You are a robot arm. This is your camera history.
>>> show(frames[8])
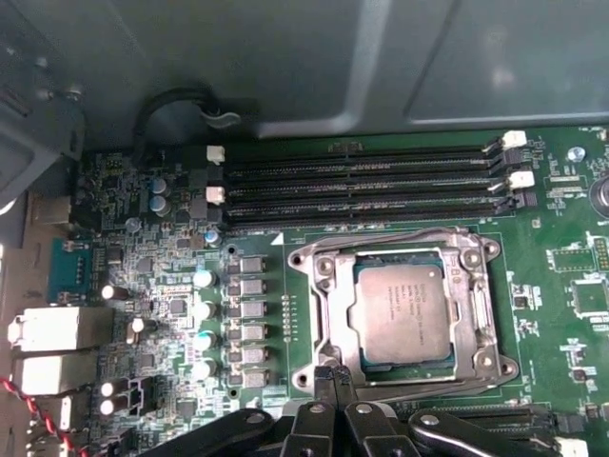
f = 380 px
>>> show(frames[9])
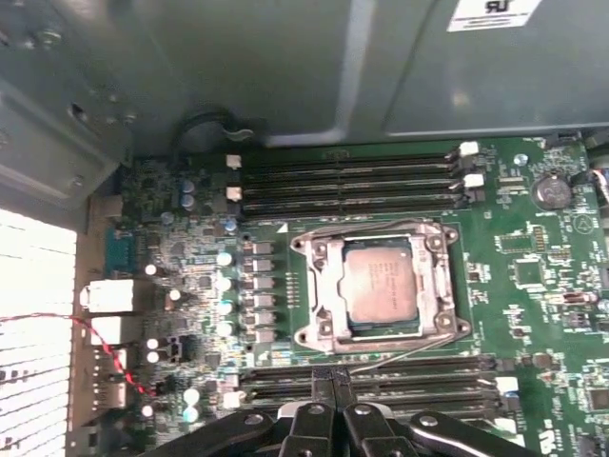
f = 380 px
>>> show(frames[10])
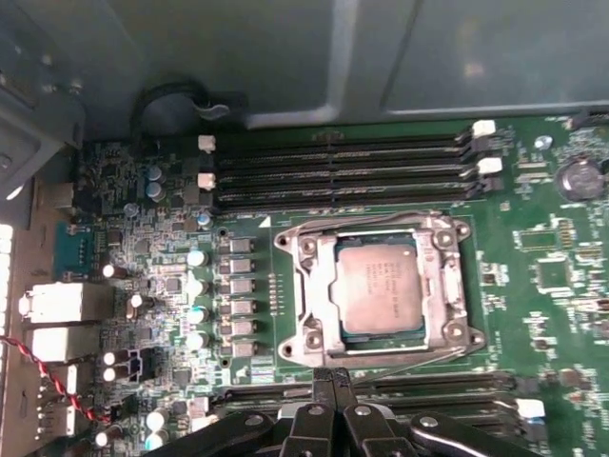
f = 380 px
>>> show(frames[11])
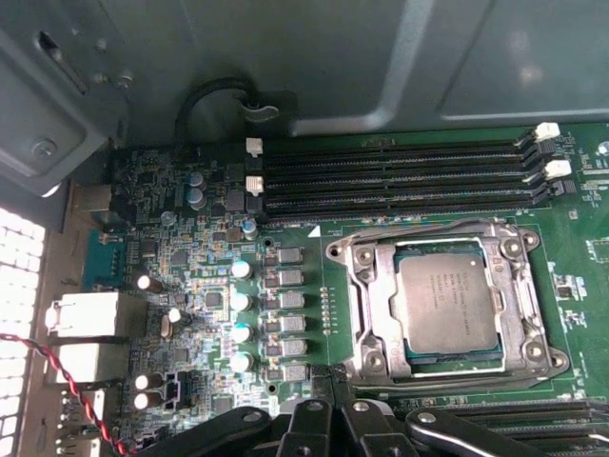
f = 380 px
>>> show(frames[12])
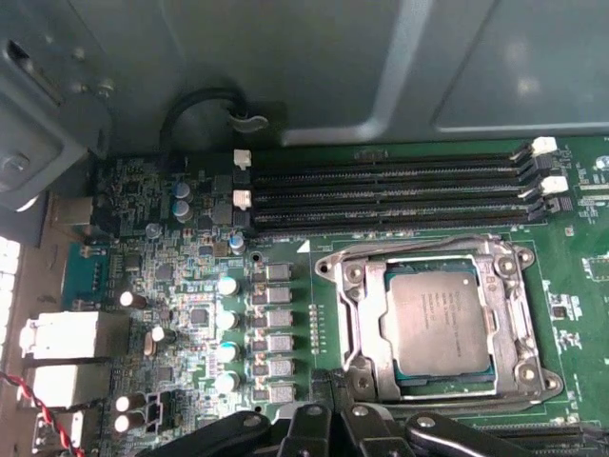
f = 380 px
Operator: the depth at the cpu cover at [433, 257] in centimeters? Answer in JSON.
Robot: {"estimate_cm": 17.0}
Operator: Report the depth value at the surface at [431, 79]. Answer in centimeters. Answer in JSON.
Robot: {"estimate_cm": 15.3}
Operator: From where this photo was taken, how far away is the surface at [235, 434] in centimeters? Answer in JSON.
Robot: {"estimate_cm": 9.4}
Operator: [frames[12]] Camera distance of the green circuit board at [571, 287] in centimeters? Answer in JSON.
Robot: {"estimate_cm": 17.3}
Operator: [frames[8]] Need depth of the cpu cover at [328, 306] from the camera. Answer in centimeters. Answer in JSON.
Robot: {"estimate_cm": 17.4}
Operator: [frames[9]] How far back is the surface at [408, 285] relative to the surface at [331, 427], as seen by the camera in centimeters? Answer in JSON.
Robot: {"estimate_cm": 12.4}
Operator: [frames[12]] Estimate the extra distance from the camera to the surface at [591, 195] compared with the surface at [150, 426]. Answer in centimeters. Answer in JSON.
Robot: {"estimate_cm": 3.8}
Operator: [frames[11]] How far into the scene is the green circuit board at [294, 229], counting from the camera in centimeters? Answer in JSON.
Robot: {"estimate_cm": 18.6}
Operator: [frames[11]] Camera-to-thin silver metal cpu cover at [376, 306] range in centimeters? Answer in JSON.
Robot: {"estimate_cm": 16.8}
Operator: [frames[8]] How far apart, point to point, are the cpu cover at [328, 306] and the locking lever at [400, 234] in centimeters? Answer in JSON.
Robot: {"estimate_cm": 4.8}
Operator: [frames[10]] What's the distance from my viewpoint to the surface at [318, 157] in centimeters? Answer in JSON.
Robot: {"estimate_cm": 20.4}
